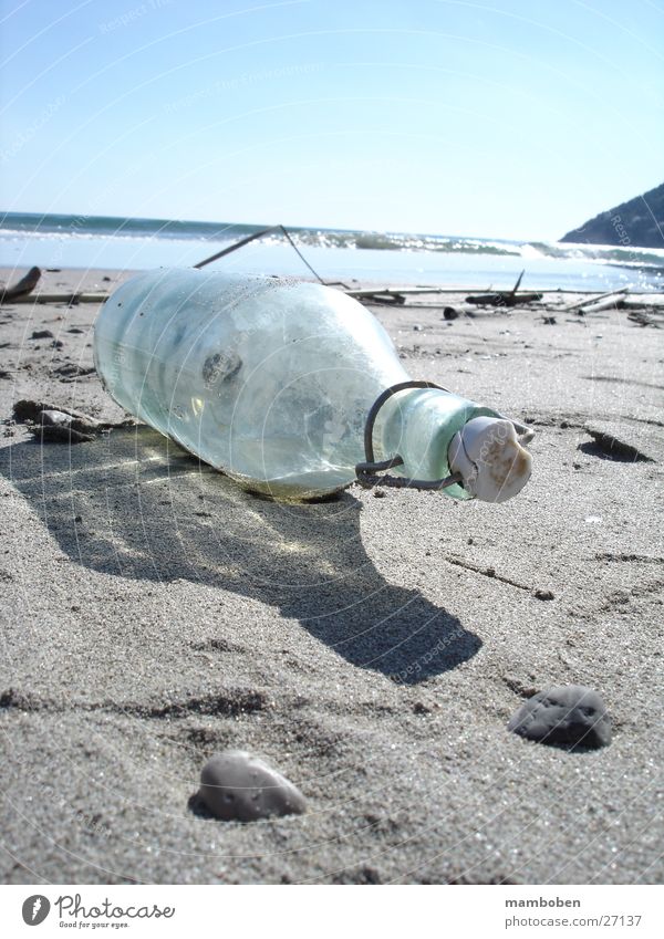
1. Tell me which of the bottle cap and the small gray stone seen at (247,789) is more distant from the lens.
The bottle cap.
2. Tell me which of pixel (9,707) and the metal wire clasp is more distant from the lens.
The metal wire clasp.
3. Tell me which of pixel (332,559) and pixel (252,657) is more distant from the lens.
Pixel (332,559).
